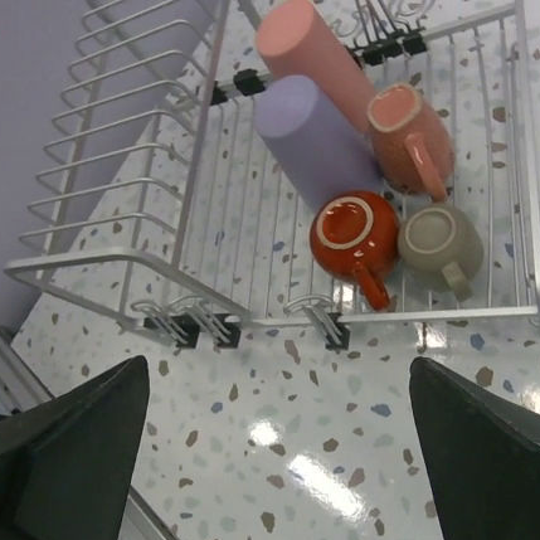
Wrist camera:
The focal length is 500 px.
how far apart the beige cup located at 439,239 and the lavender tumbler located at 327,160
Somewhere around 119 millimeters.
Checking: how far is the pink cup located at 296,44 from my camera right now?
Approximately 422 millimeters.
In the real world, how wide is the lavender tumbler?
Close to 70 millimeters.
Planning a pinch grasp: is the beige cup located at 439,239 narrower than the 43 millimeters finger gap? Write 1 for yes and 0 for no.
0
